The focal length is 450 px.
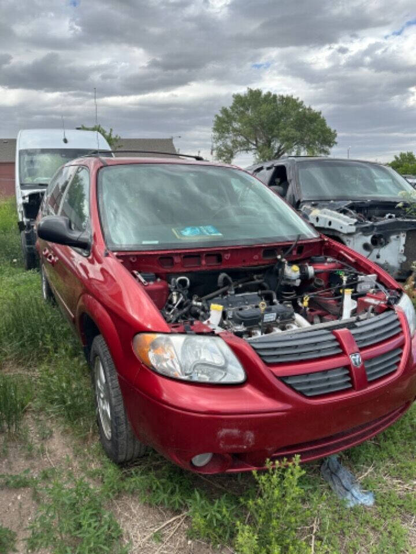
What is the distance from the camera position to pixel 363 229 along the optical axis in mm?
4855

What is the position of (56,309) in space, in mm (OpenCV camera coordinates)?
(-1527, 324, 4504)

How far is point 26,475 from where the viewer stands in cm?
250

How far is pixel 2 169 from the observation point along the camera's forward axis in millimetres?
50188

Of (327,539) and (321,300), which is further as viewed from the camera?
(321,300)

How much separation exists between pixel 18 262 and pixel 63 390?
219 inches

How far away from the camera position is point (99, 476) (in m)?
2.49

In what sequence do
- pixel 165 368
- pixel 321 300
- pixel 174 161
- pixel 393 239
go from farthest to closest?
pixel 393 239 > pixel 174 161 > pixel 321 300 > pixel 165 368

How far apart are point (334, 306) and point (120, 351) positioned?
1480mm

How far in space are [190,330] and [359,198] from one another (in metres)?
4.69

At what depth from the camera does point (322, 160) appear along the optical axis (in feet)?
21.7

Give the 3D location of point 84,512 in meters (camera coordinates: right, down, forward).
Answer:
(-0.59, 1.13, 2.14)

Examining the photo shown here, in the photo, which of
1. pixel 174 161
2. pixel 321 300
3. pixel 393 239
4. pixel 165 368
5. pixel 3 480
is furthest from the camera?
pixel 393 239

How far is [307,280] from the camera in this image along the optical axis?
3.26 meters

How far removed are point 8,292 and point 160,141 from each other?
56.6 m

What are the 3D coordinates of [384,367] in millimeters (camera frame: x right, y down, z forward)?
(906, 464, 2287)

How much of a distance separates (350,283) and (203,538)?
1.85 m

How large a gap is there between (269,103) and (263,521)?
59364 mm

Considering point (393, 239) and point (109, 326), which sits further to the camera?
point (393, 239)

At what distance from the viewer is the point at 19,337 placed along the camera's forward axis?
12.9 ft

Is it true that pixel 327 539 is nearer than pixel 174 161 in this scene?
Yes

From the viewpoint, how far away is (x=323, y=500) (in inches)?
82.0

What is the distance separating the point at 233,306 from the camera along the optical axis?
9.05 ft
